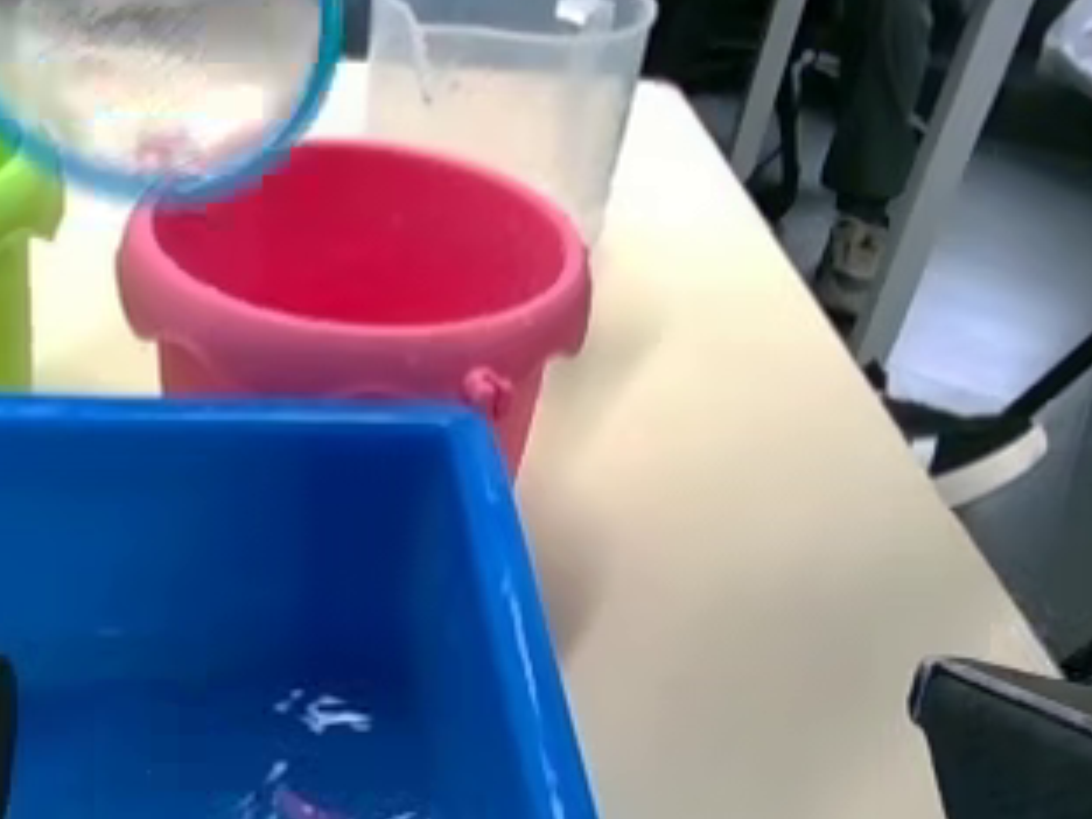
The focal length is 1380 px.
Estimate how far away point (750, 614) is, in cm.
37.2
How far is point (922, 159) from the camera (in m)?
1.273
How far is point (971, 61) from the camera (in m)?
1.180
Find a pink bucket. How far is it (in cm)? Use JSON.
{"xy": [379, 271], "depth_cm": 36.9}
